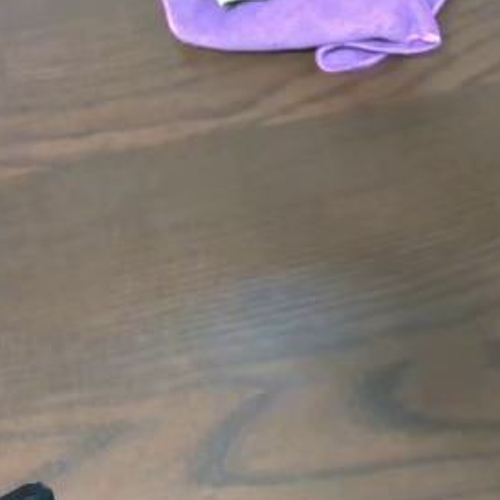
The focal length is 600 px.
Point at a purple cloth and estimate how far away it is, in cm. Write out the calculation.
Location: (363, 21)
Edge pixels: (171, 27), (438, 27)
Span in pixels = 438 - 171 = 267 px
Actual span ~ 18.3 cm
Depth = focal length * actual span / span in pixels = 600 * 18.3 / 267 = 41.1 cm
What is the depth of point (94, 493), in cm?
30.6
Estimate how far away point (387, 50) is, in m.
0.399
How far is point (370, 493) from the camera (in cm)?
30.7
